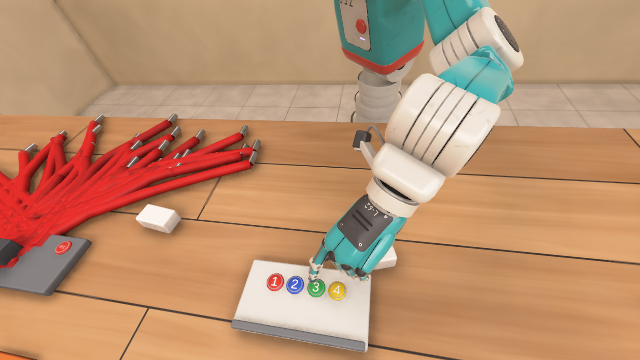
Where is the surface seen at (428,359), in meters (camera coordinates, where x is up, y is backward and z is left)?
(-0.169, -0.254, -0.102)

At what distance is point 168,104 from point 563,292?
2407 millimetres

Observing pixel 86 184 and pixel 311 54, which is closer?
pixel 86 184

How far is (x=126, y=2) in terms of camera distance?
6.044 ft

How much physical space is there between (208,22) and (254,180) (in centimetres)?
190.2

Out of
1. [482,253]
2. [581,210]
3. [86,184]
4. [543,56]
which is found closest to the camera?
[482,253]

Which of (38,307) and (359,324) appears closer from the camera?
(359,324)

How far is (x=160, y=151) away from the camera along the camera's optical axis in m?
0.487

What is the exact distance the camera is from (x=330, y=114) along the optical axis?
5.876 feet

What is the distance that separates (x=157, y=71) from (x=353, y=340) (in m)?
2.611

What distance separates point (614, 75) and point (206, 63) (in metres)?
2.748

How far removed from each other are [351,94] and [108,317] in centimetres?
185.1

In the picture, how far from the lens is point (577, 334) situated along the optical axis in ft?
0.838

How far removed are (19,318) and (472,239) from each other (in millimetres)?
549

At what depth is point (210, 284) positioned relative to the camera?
0.324 m

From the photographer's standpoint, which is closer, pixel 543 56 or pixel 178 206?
pixel 178 206

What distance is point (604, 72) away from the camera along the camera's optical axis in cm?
167.0

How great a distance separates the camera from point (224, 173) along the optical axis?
436 millimetres

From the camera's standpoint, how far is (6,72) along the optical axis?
169.9 centimetres

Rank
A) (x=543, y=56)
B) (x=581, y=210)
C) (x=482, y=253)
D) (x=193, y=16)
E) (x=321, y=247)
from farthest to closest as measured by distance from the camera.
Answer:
1. (x=193, y=16)
2. (x=543, y=56)
3. (x=581, y=210)
4. (x=482, y=253)
5. (x=321, y=247)

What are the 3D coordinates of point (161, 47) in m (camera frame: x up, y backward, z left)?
(1.007, -2.050, 1.205)

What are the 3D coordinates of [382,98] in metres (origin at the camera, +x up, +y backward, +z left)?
(0.220, -0.728, -0.169)

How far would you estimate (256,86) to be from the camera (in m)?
2.140
